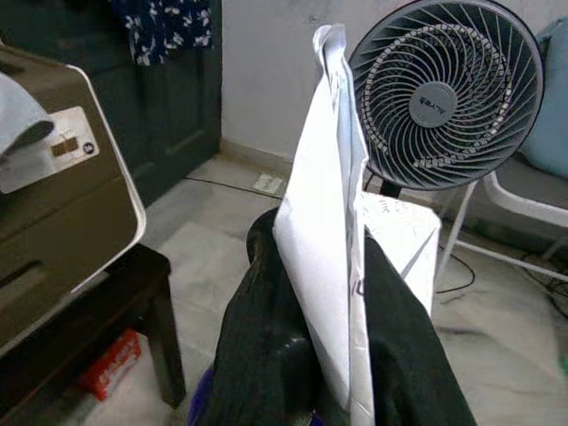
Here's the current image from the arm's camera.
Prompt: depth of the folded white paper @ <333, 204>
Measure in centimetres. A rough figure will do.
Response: 6 cm

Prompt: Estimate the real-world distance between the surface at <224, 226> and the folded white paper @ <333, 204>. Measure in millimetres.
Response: 1173 mm

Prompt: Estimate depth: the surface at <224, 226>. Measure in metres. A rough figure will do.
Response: 1.21 m

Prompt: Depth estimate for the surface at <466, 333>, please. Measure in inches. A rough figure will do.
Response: 39 in

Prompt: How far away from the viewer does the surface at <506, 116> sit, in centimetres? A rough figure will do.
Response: 48 cm

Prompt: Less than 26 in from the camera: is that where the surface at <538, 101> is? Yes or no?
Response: yes

